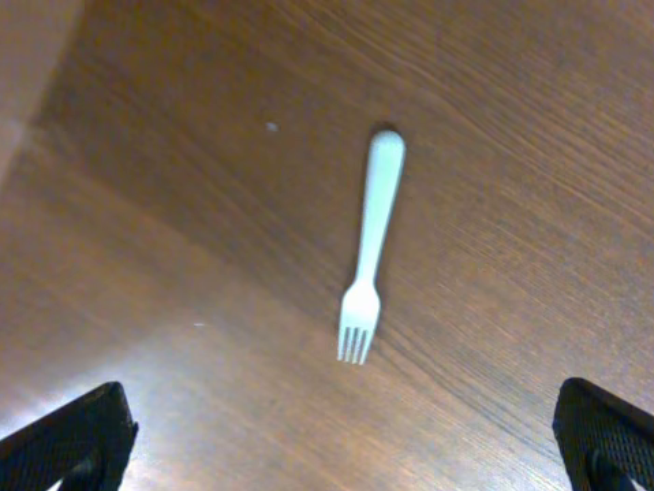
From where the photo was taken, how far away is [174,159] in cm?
33.4

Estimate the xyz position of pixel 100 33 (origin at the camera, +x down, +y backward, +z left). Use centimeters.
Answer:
(-15.7, -33.5, 16.8)

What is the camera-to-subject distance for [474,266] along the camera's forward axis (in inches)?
11.93

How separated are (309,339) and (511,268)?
0.153 metres

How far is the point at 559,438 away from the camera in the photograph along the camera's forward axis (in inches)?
3.67

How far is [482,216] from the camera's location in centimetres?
29.9

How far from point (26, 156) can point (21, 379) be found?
0.183 m

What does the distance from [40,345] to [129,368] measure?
7.9 centimetres

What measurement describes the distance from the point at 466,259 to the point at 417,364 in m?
0.083

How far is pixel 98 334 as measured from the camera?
14.14 inches

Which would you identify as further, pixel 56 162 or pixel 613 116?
pixel 56 162

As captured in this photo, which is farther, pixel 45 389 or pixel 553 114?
pixel 45 389

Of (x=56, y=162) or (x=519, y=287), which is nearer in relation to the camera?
(x=519, y=287)

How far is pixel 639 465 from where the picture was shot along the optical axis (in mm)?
67

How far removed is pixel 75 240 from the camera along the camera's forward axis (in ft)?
1.163

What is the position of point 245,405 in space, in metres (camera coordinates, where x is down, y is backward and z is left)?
(0.123, -0.343, 0.062)

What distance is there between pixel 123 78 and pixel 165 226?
11.3 centimetres

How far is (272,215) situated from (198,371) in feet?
0.443

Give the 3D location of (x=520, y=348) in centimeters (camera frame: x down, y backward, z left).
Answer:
(7.2, -30.2, -13.6)

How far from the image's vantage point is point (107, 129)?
13.43 inches

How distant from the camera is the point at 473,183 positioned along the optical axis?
0.298m
